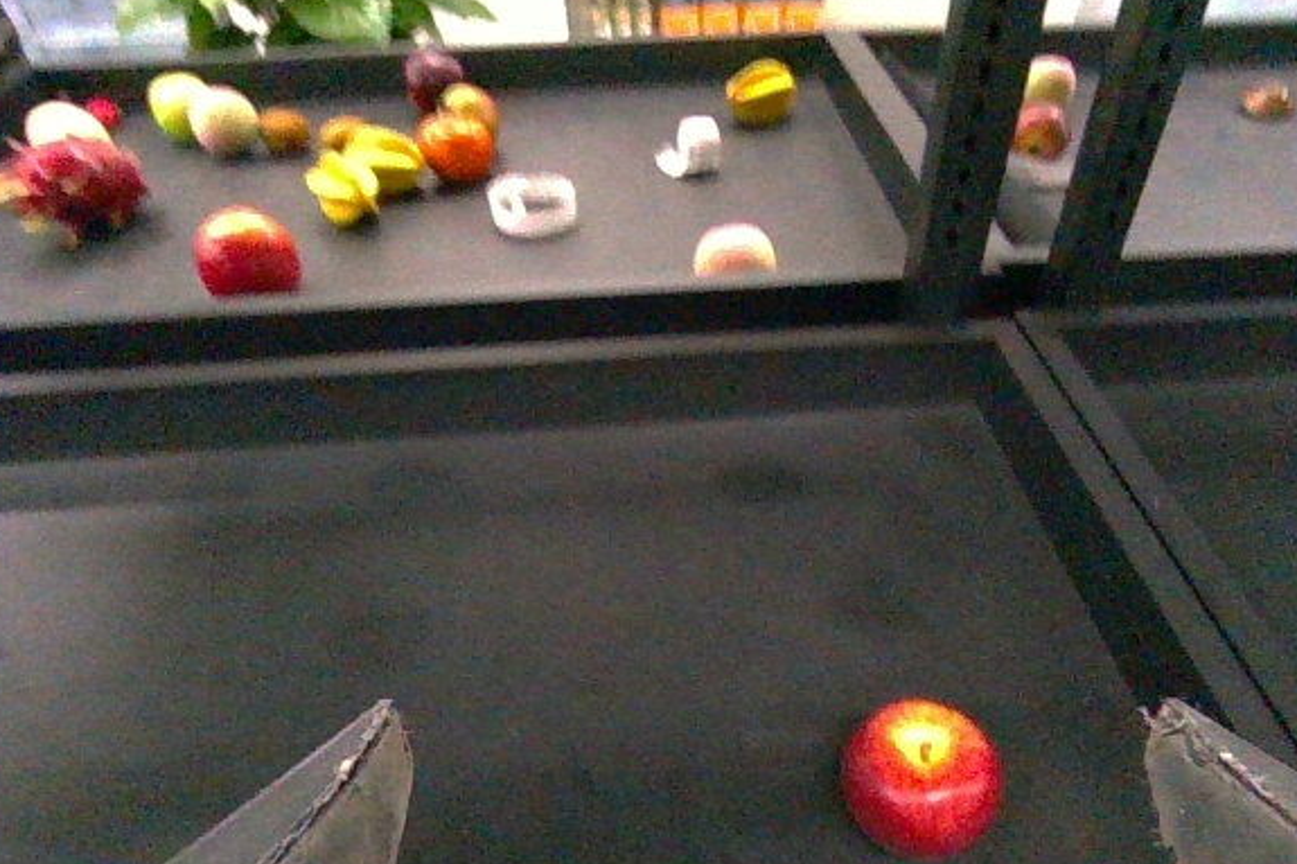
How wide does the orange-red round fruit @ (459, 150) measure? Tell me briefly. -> Edge to edge, the orange-red round fruit @ (459, 150) spans 8.9 centimetres.
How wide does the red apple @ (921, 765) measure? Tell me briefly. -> Edge to edge, the red apple @ (921, 765) spans 7.7 centimetres.
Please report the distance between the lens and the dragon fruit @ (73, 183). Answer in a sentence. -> The camera's distance to the dragon fruit @ (73, 183) comes out to 94.3 centimetres.
